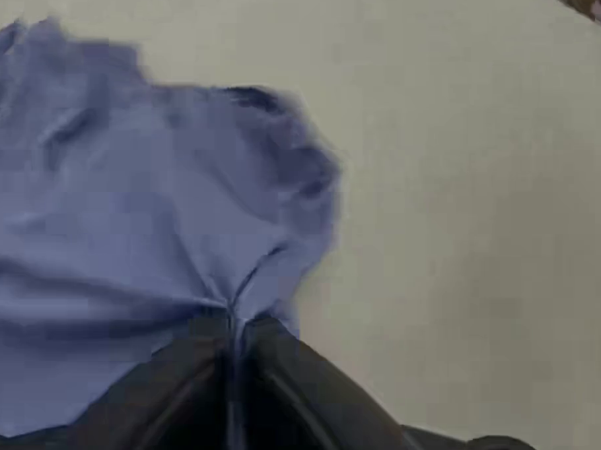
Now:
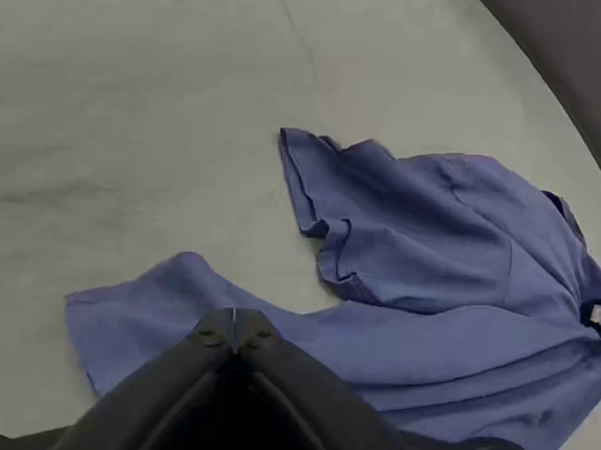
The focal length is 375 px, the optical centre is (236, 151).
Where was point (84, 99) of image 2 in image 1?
[516, 218]
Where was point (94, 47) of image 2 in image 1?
[497, 163]
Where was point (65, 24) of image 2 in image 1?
[465, 137]
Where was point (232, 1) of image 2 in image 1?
[545, 113]
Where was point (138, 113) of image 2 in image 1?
[548, 231]
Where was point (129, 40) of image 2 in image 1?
[513, 157]
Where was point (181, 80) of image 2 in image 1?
[557, 198]
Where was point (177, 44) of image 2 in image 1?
[540, 162]
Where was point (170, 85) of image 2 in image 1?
[553, 203]
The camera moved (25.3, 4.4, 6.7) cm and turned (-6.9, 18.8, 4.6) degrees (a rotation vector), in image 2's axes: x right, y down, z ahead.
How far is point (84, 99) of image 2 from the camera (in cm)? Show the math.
In image 1: (516, 218)
Lens distortion: too large to triangulate
Estimated depth ≈ 25.7 cm
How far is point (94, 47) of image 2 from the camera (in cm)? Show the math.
In image 1: (497, 163)
Lens distortion: too large to triangulate
Estimated depth ≈ 29.2 cm
